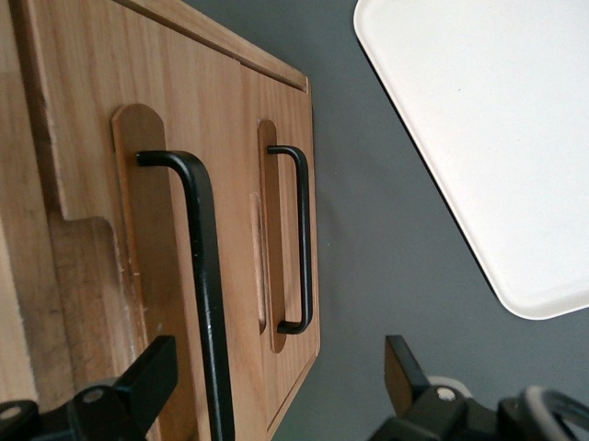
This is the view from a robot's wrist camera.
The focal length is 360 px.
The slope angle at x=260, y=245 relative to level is 87°.
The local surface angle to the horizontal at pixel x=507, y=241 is 0°.
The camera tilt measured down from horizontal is 66°.
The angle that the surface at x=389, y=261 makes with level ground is 0°.
